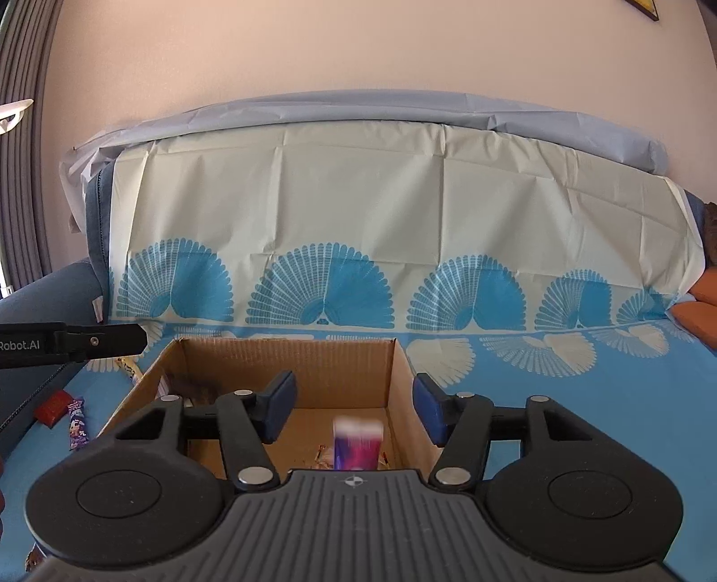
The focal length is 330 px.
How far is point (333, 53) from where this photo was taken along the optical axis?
649mm

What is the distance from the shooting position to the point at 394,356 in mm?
385

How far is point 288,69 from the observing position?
0.66 m

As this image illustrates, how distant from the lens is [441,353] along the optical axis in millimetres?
585

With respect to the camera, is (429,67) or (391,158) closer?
(391,158)

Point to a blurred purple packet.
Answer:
(357,446)

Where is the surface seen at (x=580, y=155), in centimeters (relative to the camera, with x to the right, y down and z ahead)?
(55.6, -35.5, 62.8)

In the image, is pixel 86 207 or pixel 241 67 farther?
pixel 241 67

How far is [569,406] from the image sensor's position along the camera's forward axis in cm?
42.8

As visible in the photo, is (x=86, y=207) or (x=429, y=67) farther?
(x=429, y=67)

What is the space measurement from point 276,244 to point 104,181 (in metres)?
0.45

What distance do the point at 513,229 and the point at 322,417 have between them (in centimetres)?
52.9

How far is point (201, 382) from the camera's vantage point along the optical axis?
394 millimetres

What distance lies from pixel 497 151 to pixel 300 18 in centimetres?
59.0

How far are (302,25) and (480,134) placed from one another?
1.701ft

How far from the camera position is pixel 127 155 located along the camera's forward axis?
568 millimetres

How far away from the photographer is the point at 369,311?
0.63 m

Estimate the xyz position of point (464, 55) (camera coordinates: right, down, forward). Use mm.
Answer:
(280, -628, 655)
